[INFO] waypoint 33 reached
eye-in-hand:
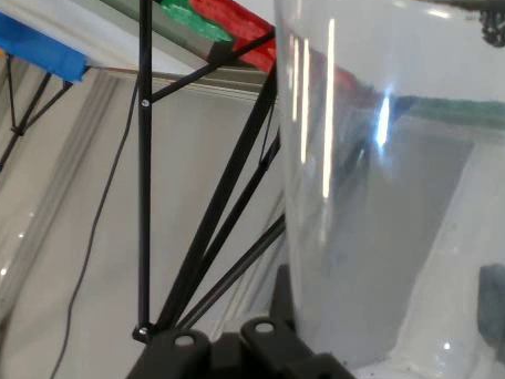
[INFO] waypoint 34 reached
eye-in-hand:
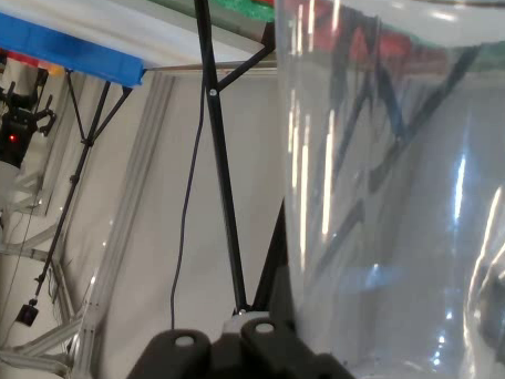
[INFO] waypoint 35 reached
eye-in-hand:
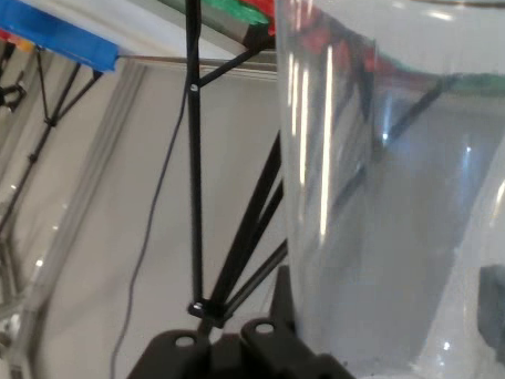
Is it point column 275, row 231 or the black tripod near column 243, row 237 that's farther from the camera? point column 275, row 231
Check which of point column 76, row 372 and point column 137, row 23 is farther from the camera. point column 76, row 372
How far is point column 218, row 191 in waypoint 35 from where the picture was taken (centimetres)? 175
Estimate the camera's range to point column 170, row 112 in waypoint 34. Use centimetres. 271
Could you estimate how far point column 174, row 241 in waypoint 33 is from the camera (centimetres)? 168
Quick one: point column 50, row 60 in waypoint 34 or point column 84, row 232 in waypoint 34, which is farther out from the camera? point column 84, row 232 in waypoint 34
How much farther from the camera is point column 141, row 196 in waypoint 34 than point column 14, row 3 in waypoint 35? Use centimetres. 87
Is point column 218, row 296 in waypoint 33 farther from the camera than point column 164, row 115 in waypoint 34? Nope
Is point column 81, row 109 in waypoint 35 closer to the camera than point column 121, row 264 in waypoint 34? Nope
